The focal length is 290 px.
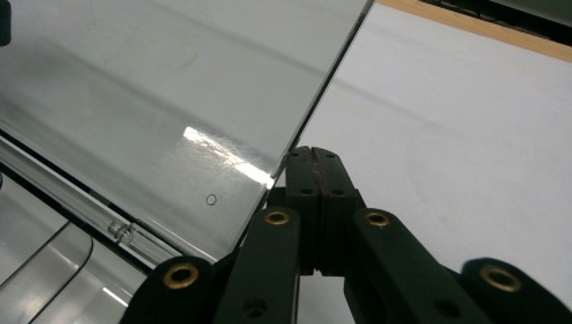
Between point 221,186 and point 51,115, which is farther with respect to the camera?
point 51,115

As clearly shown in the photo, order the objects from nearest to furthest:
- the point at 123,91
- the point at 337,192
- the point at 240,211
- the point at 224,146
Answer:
the point at 337,192 → the point at 240,211 → the point at 224,146 → the point at 123,91

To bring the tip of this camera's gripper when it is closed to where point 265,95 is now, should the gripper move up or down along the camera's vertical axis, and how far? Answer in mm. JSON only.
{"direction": "up", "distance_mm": 52}

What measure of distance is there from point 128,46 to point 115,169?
111mm

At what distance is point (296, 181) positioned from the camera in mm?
86

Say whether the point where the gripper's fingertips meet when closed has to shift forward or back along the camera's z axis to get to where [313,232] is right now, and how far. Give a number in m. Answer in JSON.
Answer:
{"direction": "back", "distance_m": 0.032}

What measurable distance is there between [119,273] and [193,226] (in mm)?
34

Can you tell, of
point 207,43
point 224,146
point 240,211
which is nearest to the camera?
point 240,211

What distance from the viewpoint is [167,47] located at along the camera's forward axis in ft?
0.701

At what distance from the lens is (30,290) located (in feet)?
0.376

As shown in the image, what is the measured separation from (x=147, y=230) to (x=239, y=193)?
0.147 ft

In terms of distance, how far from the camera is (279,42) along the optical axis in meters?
0.226

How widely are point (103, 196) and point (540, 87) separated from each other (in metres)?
0.294

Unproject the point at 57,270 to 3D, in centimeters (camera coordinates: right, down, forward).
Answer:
(-9.4, 4.4, 12.0)

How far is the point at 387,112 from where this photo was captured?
0.187m

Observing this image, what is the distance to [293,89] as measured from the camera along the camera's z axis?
7.65 inches

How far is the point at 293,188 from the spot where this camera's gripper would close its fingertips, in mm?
31

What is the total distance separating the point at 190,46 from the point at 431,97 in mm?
175

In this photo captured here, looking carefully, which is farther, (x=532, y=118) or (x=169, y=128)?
(x=532, y=118)

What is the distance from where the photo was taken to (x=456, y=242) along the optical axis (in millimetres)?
139

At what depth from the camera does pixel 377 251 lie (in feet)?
0.200

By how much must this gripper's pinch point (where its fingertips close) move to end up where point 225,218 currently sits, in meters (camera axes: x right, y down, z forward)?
(-0.037, 0.018, 0.026)

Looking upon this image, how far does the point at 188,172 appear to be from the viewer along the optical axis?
15.2 cm

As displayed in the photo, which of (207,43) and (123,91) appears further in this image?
(207,43)

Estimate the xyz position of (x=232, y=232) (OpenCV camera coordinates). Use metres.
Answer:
(-0.024, 0.032, 0.135)

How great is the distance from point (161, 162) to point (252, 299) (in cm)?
12.3

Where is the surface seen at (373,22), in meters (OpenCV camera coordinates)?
(0.076, -0.122, 0.252)
